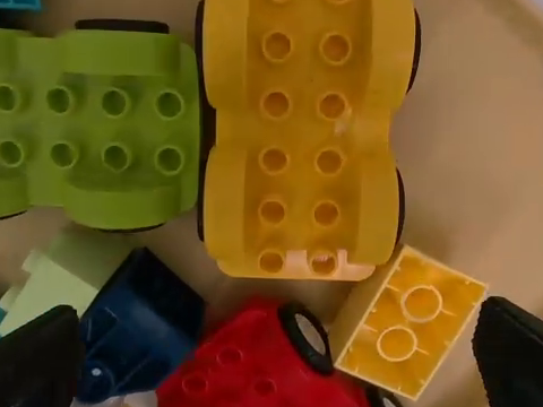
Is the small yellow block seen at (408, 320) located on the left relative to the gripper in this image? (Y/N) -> N
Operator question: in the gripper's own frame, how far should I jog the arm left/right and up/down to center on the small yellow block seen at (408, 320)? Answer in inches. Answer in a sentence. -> Go 1.7 inches right and 1.4 inches down.
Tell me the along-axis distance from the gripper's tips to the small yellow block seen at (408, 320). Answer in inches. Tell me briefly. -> 1.5 inches more.
